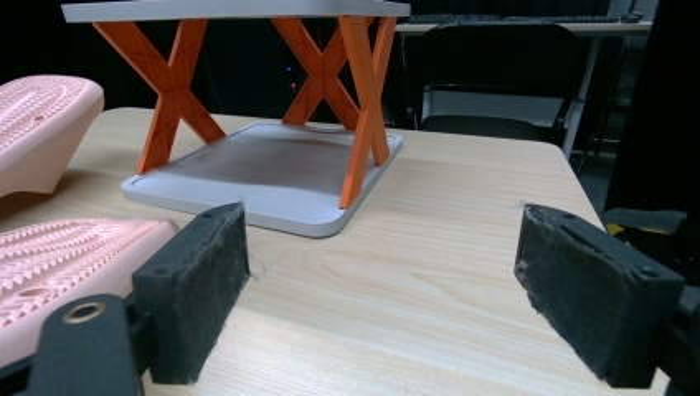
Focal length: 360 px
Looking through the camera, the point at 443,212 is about 33 cm away.
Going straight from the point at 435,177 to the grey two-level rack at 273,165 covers 18 cm.
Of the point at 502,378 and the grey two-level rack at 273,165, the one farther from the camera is the grey two-level rack at 273,165.
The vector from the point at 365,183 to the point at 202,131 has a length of 24 cm.
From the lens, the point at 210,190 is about 35 cm away.
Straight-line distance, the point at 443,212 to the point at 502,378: 17 cm.
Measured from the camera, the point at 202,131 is 46 cm away.
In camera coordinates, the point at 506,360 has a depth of 19 cm.
